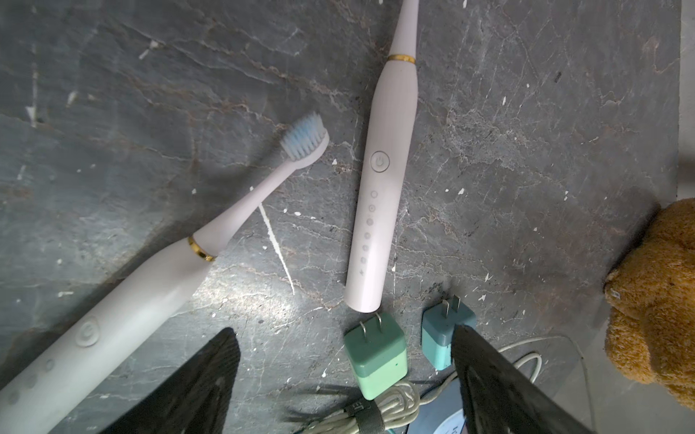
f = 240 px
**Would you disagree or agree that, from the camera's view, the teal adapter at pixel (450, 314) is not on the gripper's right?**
Disagree

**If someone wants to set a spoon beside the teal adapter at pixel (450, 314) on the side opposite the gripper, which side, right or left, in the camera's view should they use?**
Right

